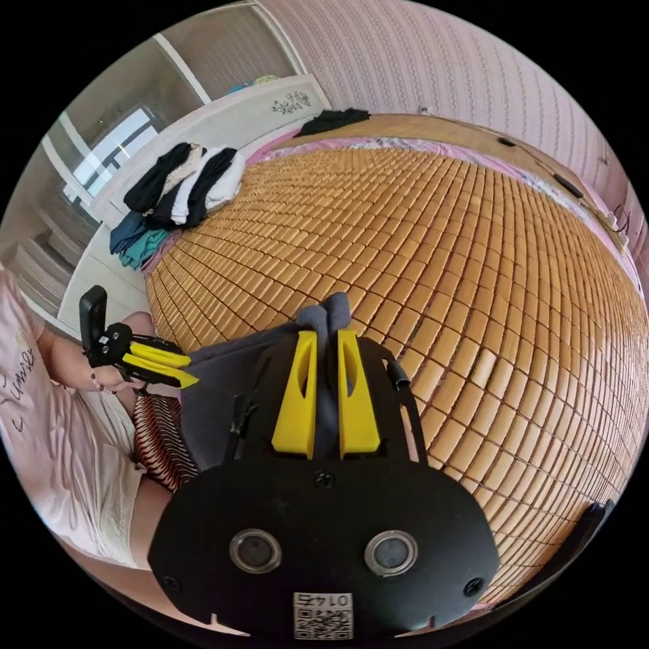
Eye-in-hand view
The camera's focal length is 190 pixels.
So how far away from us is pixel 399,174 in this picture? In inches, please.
about 13.7in
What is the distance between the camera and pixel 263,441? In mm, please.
about 59mm
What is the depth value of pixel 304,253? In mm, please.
about 315mm
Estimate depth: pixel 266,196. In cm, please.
about 47.9cm
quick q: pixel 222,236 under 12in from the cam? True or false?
false
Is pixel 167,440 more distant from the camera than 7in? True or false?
true
